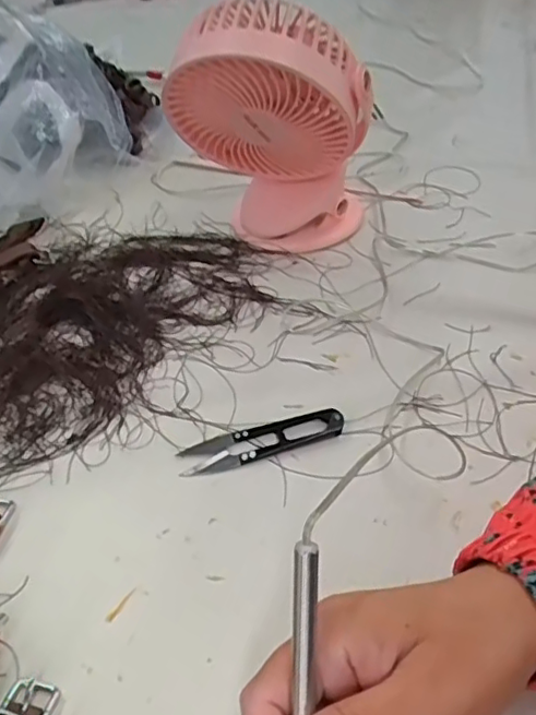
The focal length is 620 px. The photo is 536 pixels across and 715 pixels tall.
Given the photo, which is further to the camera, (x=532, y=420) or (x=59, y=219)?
(x=59, y=219)

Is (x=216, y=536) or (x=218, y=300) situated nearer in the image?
(x=216, y=536)

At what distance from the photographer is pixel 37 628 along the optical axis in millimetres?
310

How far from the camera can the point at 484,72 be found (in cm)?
74.2

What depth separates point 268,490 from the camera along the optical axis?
36.5cm

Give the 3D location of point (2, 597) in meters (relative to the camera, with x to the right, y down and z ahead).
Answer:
(-0.135, 0.123, 0.320)

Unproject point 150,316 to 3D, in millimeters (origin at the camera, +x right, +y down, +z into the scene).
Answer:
(-86, -30, 455)

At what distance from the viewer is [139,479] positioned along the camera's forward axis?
0.36 metres

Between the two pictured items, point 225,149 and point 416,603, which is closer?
point 416,603

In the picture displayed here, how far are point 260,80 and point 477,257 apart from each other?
0.23m

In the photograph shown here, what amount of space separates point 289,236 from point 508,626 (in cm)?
34.2

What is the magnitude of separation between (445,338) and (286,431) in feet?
0.47

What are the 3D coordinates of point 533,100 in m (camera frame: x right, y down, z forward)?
(0.312, -0.301, 0.729)

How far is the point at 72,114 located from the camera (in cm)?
49.3

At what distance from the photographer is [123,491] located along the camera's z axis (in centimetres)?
36.0

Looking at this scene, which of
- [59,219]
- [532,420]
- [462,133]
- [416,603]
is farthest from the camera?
[462,133]

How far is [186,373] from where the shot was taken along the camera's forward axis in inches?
16.68

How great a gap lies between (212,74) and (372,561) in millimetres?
309

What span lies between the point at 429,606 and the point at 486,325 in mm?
268

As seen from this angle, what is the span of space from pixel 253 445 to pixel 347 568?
0.305 feet

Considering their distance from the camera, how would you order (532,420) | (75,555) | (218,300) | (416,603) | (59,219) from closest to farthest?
1. (416,603)
2. (75,555)
3. (532,420)
4. (218,300)
5. (59,219)

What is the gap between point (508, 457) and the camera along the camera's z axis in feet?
1.25

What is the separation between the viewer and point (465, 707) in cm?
21.4
